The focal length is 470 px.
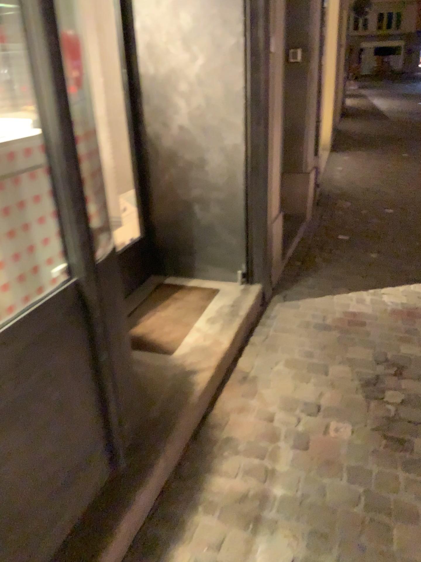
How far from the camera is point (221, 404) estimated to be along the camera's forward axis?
79.3 inches

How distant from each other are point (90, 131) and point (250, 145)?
87cm

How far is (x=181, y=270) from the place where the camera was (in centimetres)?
292

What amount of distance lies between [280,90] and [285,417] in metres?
2.83

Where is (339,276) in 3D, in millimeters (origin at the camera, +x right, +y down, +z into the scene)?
(893, 12, 3221)

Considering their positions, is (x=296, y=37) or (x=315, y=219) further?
(x=315, y=219)

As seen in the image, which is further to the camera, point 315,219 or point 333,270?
point 315,219

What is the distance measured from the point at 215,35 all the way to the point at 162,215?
1009 mm

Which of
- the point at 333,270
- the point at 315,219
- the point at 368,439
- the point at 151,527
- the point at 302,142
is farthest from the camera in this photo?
the point at 315,219

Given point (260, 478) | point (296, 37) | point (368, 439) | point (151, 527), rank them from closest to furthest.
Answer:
point (151, 527) < point (260, 478) < point (368, 439) < point (296, 37)

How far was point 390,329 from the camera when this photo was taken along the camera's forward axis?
2.57 metres

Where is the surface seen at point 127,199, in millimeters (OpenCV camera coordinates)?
(-489, -445, 2789)

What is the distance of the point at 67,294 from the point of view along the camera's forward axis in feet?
4.09

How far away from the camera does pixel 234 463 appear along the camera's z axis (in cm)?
171

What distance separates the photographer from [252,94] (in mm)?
2424

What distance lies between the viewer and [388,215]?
4.55 metres

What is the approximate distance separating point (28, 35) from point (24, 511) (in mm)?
1124

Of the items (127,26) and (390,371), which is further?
(127,26)

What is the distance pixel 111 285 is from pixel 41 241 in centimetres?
26

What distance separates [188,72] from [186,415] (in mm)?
1700

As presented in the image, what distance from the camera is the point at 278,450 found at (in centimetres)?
176

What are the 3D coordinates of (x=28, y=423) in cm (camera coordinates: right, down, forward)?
(-44, 36, 114)

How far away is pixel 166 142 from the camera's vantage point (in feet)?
8.61
